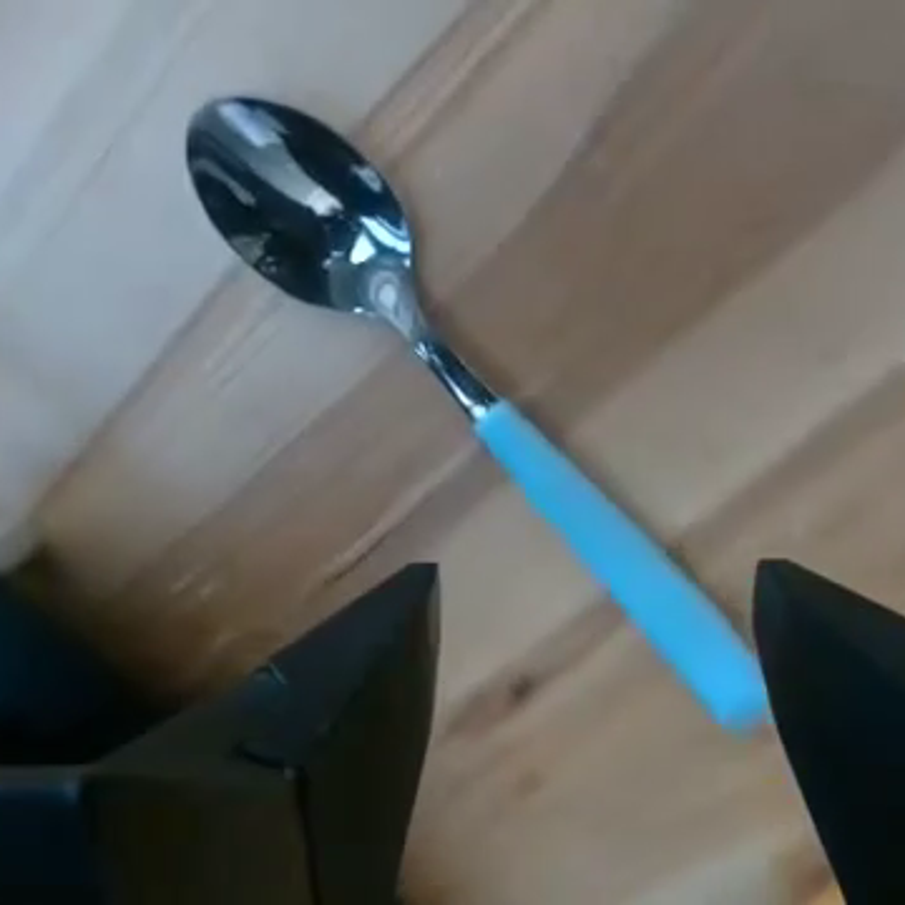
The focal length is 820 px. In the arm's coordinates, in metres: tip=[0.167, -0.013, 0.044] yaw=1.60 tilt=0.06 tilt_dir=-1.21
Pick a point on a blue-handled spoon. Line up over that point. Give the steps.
Blue-handled spoon: at (478, 416)
Where the gripper would land: (599, 467)
Error right in the image ≈ -0.023 m
Error up in the image ≈ 0.011 m
Image right, in the arm's axes = (cos(yaw), sin(yaw)) = (cos(1.60), sin(1.60)) = (-0.029, 1.000)
Image up, in the arm's axes = (-sin(yaw), cos(yaw)) = (-1.000, -0.029)
Move = error right · image right + error up · image up = -0.023 · (-0.029, 1.000) + 0.011 · (-1.000, -0.029) = (-0.010, -0.023) m
Target = tip + move = (0.167, -0.013) + (-0.010, -0.023) = (0.157, -0.036) m
Length of the move = √((-0.010)² + (-0.023)²) = 0.025 m
Lined up before the move (within 0.02 m)? 0.025 ≥ 0.02, so no
